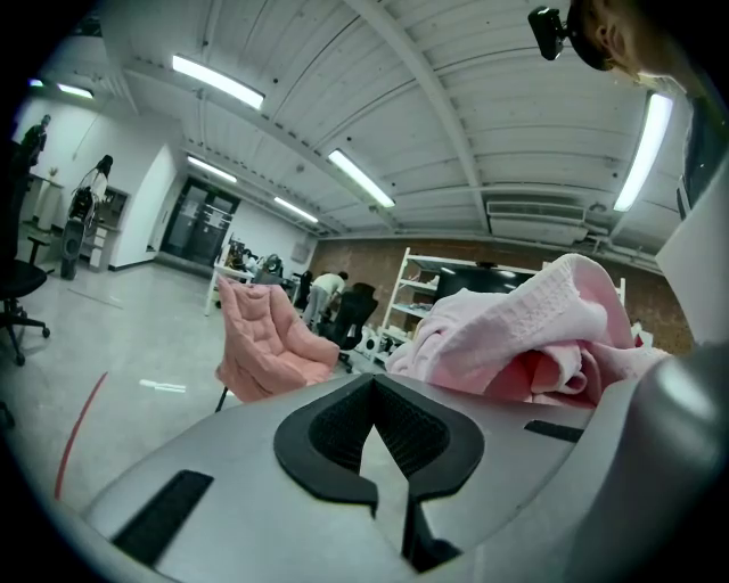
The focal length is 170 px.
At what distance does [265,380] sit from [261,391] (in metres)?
0.091

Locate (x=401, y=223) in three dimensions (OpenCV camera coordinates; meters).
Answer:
(0.814, -1.590, 3.942)

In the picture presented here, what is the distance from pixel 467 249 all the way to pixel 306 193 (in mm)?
3834

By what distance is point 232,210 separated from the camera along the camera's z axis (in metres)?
4.535

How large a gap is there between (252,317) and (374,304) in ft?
4.784

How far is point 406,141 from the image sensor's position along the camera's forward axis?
168.9cm

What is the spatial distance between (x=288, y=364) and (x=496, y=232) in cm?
314.1

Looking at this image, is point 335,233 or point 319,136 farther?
point 335,233

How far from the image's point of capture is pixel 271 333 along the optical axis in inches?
43.18

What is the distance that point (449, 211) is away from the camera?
9.152 ft

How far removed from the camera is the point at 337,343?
1.992 metres

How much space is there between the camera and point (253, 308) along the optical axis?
0.974m

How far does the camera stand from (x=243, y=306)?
88.6 cm

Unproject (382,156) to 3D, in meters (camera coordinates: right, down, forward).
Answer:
(0.204, -1.877, 2.060)

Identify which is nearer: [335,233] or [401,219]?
[401,219]

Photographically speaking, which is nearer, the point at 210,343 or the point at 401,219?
the point at 210,343

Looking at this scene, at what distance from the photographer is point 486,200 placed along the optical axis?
1985mm

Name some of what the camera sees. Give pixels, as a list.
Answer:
- ceiling strip lights [216, 81]
- cloth [514, 331]
